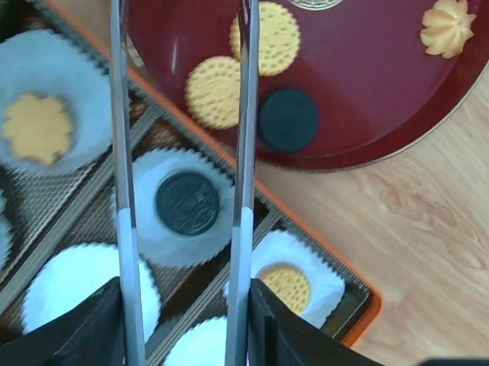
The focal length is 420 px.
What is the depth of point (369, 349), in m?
0.380
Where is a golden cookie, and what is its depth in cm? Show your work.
Position in the image: (38, 122)
Endpoints: (5, 122), (71, 135)
Apparent span = √((71 − 5)² + (135 − 122)²) = 67 px
Actual span ≈ 4.0 cm
Depth = focal length × actual span ÷ apparent span = 420 × 4.0 ÷ 67 = 25.1 cm
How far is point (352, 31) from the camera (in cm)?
31.0
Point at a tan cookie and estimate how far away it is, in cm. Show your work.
Position in the image: (212, 87)
Endpoints: (212, 57), (212, 128)
Apparent span = 128 − 57 = 71 px
Actual span ≈ 4.8 cm
Depth = focal length × actual span ÷ apparent span = 420 × 4.8 ÷ 71 = 28.4 cm
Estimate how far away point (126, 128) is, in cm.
14.1
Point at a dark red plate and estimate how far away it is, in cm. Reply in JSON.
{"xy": [385, 90], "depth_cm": 32.5}
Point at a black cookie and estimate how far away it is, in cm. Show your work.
Position in the image: (185, 195)
Endpoints: (187, 171), (187, 235)
Apparent span = 235 − 171 = 64 px
Actual span ≈ 4.6 cm
Depth = focal length × actual span ÷ apparent span = 420 × 4.6 ÷ 64 = 30.2 cm
